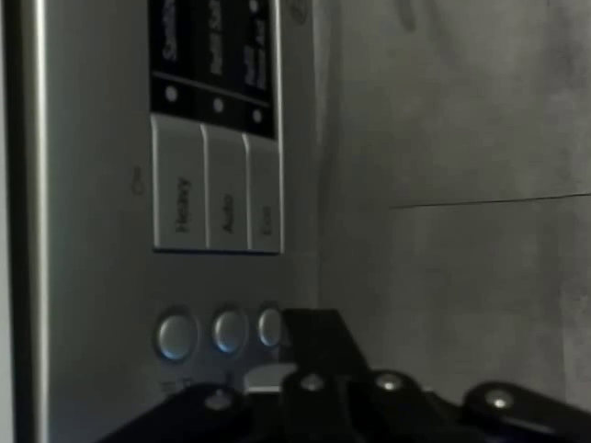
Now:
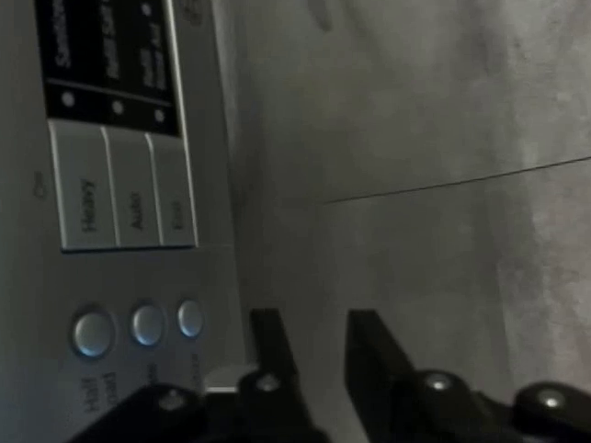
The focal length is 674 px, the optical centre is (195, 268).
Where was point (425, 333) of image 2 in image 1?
[477, 350]
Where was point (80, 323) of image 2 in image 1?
[165, 324]
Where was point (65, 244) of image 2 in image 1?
[157, 242]
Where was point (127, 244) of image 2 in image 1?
[216, 247]
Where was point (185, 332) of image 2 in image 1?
[263, 341]
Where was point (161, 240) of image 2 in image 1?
[249, 245]
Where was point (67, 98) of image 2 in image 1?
[170, 93]
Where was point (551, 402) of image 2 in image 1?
on the gripper
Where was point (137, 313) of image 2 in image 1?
[219, 319]
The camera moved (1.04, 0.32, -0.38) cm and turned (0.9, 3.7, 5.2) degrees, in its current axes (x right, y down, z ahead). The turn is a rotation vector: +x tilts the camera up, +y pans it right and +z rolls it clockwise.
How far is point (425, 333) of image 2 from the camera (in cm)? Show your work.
In image 1: (477, 350)
Lens distortion: small
Corrected for the turn = (477, 350) rotated by (-0.9, -3.7, -5.2) degrees = (434, 335)
Shift in x = 434 - 425 = 9 px, too small to triangulate
Depth by eye ~ 89.7 cm
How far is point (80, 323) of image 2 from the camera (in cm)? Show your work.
In image 1: (165, 324)
Lens distortion: small
Corrected for the turn = (165, 324) rotated by (-0.9, -3.7, -5.2) degrees = (127, 339)
Shift in x = 127 - 80 = 47 px
Pixels from centre = 127 - 195 = -68 px
Depth = (focal length * move right - pixels from centre * move ahead) / shift = (674 * 1.04 - (-68) * (-0.38)) / 47 = (700.96 - 25.84) / 47 = 675.12 / 47 = 14.4 cm
